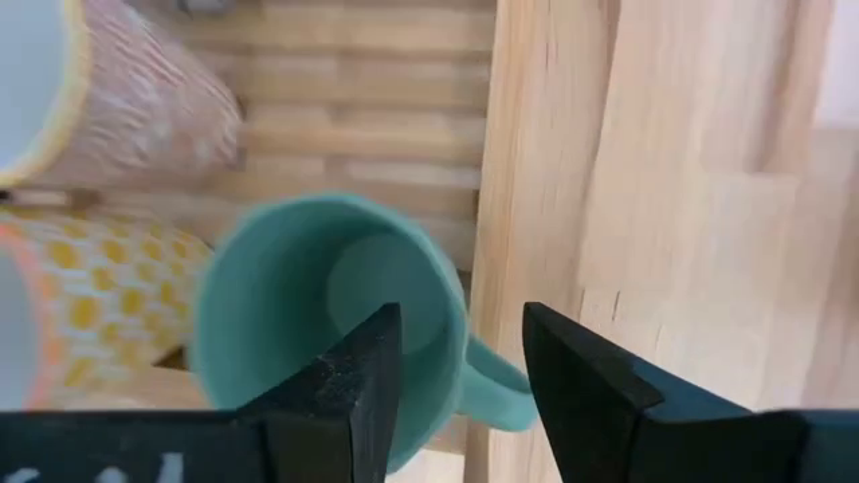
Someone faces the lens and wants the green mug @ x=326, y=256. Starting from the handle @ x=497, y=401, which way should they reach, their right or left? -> right
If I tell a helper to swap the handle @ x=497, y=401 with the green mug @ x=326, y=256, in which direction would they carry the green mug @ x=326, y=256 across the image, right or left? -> right
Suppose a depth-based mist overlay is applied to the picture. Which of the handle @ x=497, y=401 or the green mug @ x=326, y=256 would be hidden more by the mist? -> the green mug
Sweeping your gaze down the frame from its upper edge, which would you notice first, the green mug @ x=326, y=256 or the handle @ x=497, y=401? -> the green mug
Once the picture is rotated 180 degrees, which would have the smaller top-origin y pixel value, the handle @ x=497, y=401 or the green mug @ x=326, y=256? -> the handle
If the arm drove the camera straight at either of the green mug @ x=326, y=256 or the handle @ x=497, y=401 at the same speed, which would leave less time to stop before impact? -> the handle
